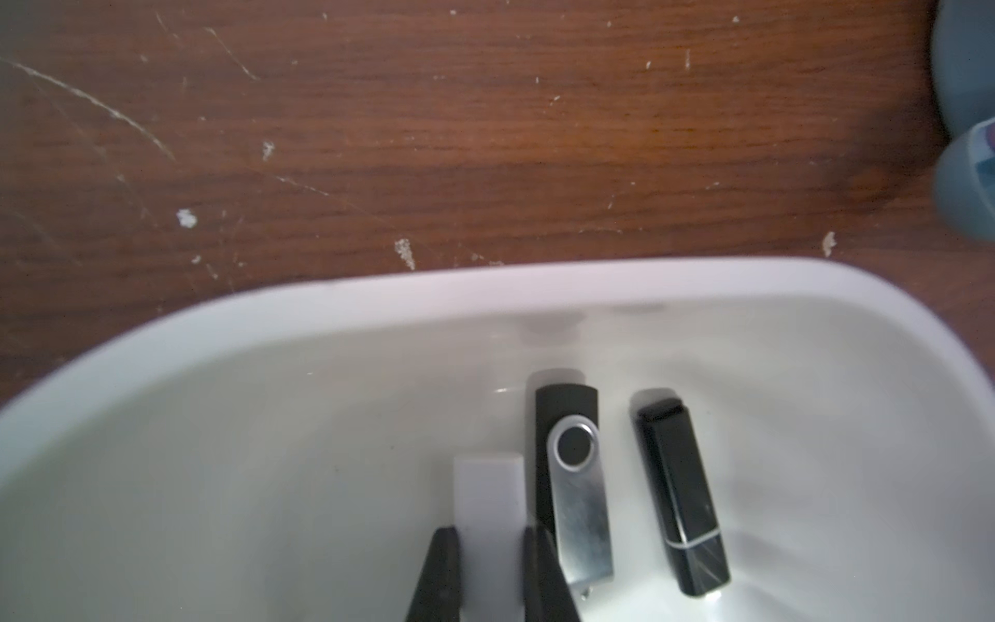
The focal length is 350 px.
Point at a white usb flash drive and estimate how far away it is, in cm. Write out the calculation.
Pixel: (488, 484)
Opposite edges: (459, 538), (521, 537)
Size in the image = √((521 - 459)² + (538 - 537)²) = 62 px
Actual size ≈ 1.4 cm
Distance from the camera = focal length × actual size / size in the image = 350 × 1.4 / 62 = 7.9 cm
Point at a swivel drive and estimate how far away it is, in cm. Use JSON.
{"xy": [578, 500], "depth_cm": 9.7}
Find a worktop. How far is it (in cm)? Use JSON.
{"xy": [484, 135], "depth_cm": 11.1}
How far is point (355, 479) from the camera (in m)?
0.094
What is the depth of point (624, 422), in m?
0.108
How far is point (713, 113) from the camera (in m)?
0.129
